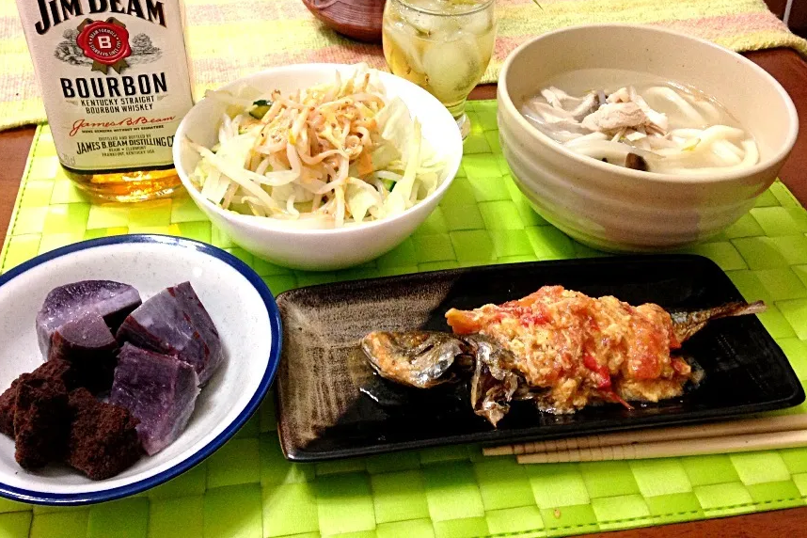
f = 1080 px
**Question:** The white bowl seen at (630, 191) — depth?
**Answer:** 45.5 centimeters

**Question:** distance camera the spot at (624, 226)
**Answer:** 47.1 centimeters

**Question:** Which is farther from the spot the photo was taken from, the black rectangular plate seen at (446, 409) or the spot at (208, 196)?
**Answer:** The spot at (208, 196)

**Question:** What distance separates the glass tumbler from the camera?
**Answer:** 54.5 centimeters

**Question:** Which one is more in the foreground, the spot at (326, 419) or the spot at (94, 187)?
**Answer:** The spot at (326, 419)

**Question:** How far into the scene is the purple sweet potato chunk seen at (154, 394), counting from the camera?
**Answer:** 39.6 centimeters

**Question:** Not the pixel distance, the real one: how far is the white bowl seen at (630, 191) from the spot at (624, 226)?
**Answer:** 2.2 centimeters

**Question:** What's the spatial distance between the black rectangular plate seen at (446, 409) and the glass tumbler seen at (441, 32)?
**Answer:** 21.0 centimeters

